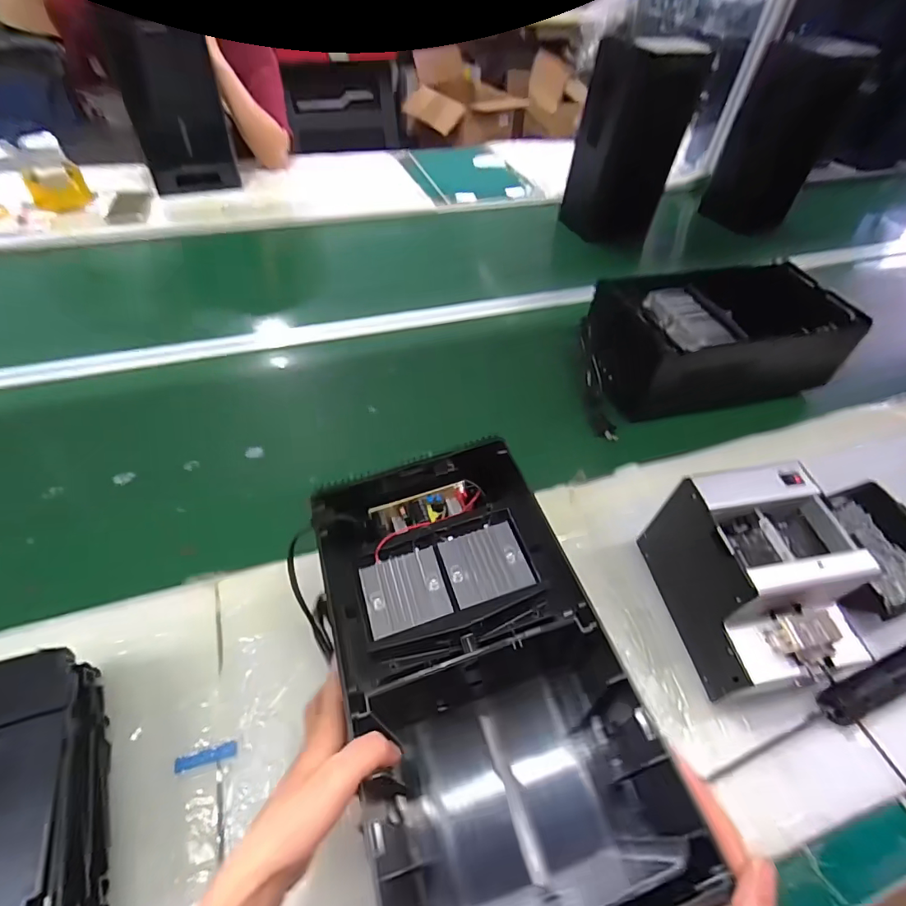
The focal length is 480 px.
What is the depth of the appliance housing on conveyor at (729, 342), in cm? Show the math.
Edge pixels: (588, 352), (872, 324)
Physical size ≈ 44.1 cm
Apparent size = √((872 − 588)² + (352 − 324)²) = 285 px
Depth = focal length × physical size / apparent size = 480 × 44.1 / 285 = 74.3 cm
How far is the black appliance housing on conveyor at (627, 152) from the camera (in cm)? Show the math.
Edge pixels: (660, 36), (607, 243)
Physical size ≈ 46.4 cm
Apparent size = √((660 − 607)² + (243 − 36)²) = 214 px
Depth = focal length × physical size / apparent size = 480 × 46.4 / 214 = 104.1 cm
